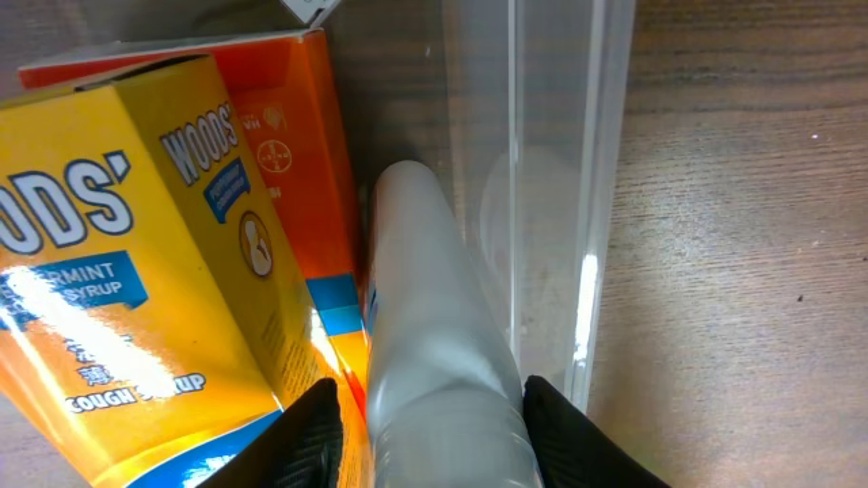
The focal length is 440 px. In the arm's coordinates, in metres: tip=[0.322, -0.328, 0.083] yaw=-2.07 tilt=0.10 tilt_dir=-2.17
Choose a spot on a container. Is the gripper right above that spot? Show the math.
Container: at (480, 80)
Going straight down, the gripper lands at: (409, 227)
Error right in the image ≈ 0.026 m
Error up in the image ≈ 0.055 m
Image right, in the arm's axes = (cos(yaw), sin(yaw)) = (cos(-2.07), sin(-2.07)) = (-0.479, -0.878)
Image up, in the arm's axes = (-sin(yaw), cos(yaw)) = (0.878, -0.479)
Move = error right × image right + error up × image up = 0.026 × (-0.479, -0.878) + 0.055 × (0.878, -0.479) = (0.036, -0.049) m
Goal = tip + move = (0.322, -0.328) + (0.036, -0.049) = (0.358, -0.377) m
Distance to move = √(0.036² + (-0.049)²) = 0.061 m
Lined up (within 0.02 m)? 0.061 ≥ 0.02, so no
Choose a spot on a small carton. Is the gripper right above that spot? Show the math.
Small carton: at (164, 343)
Going straight down, the gripper lands at: (409, 227)
Error right in the image ≈ -0.053 m
Error up in the image ≈ 0.014 m (measured parallel to the ground, though from here the point appears below the landing spot)
Image right, in the arm's axes = (cos(yaw), sin(yaw)) = (cos(-2.07), sin(-2.07)) = (-0.479, -0.878)
Image up, in the arm's axes = (-sin(yaw), cos(yaw)) = (0.878, -0.479)
Move = error right × image right + error up × image up = -0.053 × (-0.479, -0.878) + 0.014 × (0.878, -0.479) = (0.038, 0.040) m
Goal = tip + move = (0.322, -0.328) + (0.038, 0.040) = (0.360, -0.288) m
Distance to move = √(0.038² + 0.040²) = 0.055 m
Lined up (within 0.02 m)? 0.055 ≥ 0.02, so no
